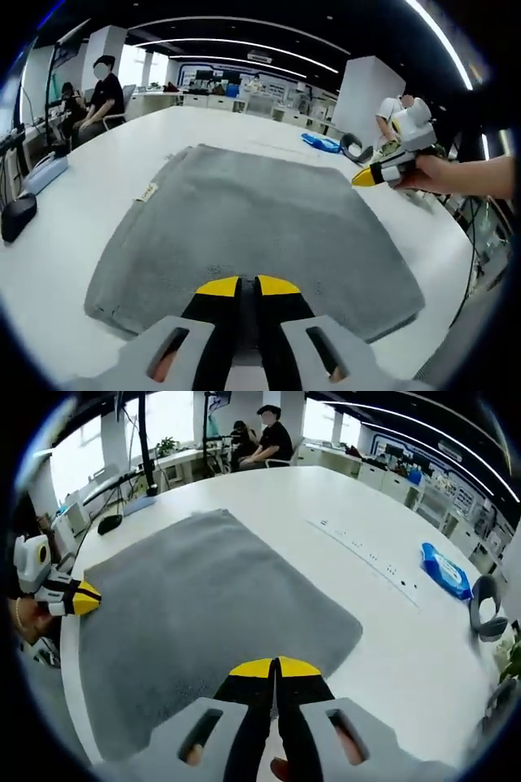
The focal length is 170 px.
From where the picture was taken, pixel (378, 296) is about 0.13 metres away.
Seen from the camera, of pixel (213, 61) and the grey towel @ (245, 220) the further one is pixel (213, 61).
The photo places pixel (351, 193) at a depth of 0.34 metres.
The camera's distance to pixel (314, 117) comes out to 3.12 metres.
The camera sees pixel (147, 213) at a depth of 0.17 metres.
